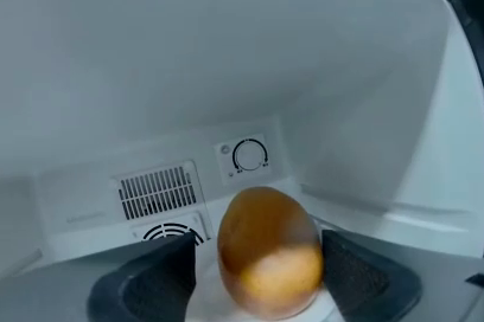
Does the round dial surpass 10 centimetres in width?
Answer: no
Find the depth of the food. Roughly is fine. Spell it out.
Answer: seven centimetres
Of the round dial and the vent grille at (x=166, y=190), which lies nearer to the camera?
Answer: the vent grille
